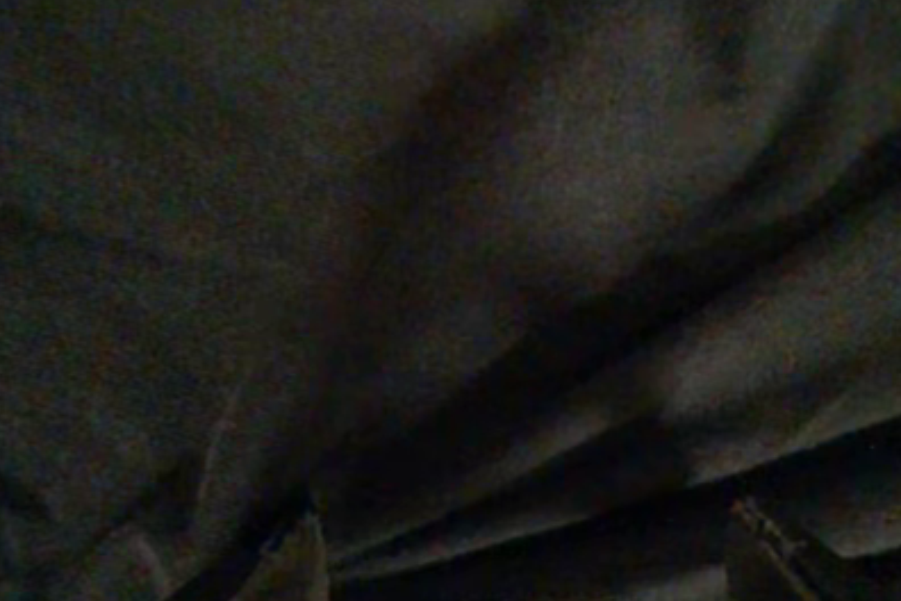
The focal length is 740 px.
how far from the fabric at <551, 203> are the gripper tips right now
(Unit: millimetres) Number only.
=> 43
